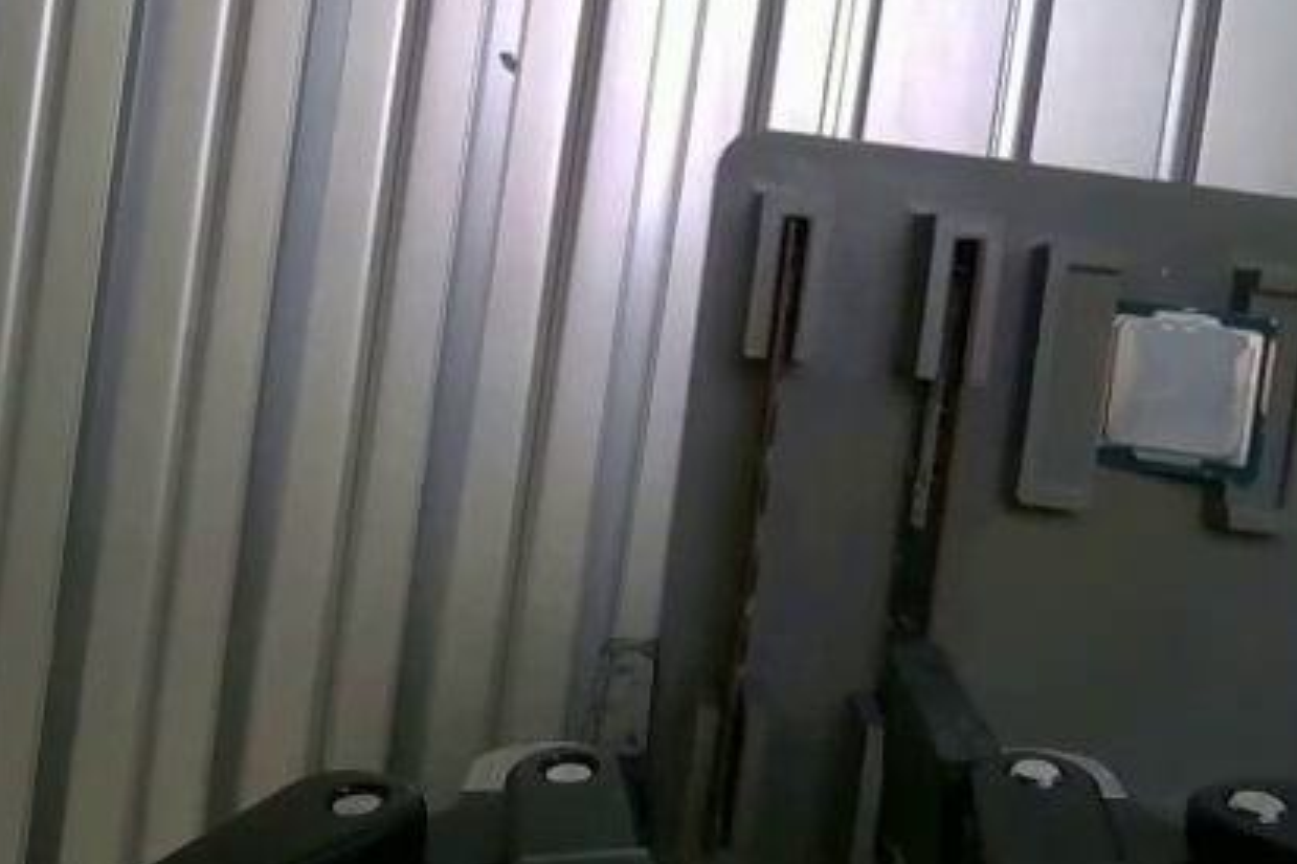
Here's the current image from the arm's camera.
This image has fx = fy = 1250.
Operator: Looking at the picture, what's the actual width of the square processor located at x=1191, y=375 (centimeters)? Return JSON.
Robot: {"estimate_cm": 3.3}
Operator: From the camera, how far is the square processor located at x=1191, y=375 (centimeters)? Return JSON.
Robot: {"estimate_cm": 27.0}
